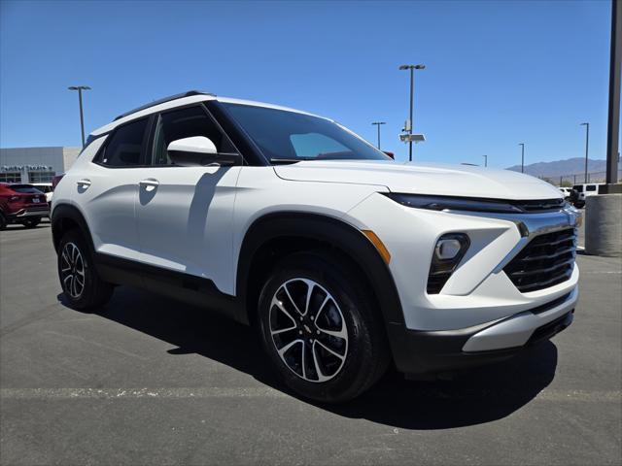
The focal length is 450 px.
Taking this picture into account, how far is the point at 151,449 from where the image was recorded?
2191 mm

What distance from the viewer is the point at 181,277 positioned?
3.22 metres

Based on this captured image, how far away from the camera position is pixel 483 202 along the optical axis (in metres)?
2.18

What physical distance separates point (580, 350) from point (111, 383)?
11.0 feet

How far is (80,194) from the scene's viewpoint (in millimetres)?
4309

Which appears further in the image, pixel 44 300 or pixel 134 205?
pixel 44 300

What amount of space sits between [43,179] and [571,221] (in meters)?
72.6

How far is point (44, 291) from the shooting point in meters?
5.55

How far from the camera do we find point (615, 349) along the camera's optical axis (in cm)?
343

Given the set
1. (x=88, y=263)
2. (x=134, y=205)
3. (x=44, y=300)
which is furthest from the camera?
(x=44, y=300)

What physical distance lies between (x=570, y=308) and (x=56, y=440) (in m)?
2.82

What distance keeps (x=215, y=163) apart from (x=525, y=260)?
1962 millimetres

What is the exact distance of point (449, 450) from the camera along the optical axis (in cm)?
214

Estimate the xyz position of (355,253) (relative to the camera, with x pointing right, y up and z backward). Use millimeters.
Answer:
(221, -105, -2254)

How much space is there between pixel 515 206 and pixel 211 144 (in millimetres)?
1806

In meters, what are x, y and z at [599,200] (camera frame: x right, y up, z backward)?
(5.14, 0.58, -8.03)

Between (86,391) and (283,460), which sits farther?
(86,391)

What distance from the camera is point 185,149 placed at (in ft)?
9.18

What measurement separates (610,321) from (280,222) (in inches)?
133

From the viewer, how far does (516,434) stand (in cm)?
228

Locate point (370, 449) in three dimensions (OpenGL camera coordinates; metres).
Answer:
(0.29, -1.04, -2.16)

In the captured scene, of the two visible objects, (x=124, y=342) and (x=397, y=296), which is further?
(x=124, y=342)

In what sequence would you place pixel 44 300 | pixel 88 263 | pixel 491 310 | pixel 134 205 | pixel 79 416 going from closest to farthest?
pixel 491 310, pixel 79 416, pixel 134 205, pixel 88 263, pixel 44 300
